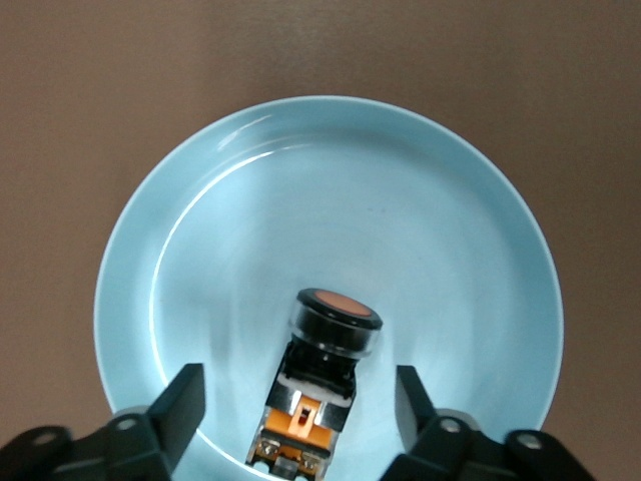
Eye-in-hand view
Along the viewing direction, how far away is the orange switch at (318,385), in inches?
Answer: Around 5.4 in.
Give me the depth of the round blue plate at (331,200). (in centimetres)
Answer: 16.0 cm.
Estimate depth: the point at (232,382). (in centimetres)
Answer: I'd estimate 16.8 cm.
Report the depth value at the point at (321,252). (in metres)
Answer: 0.162 m or so.
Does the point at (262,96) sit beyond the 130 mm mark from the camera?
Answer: Yes
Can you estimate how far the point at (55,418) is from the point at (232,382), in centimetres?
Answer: Around 9.1 cm.
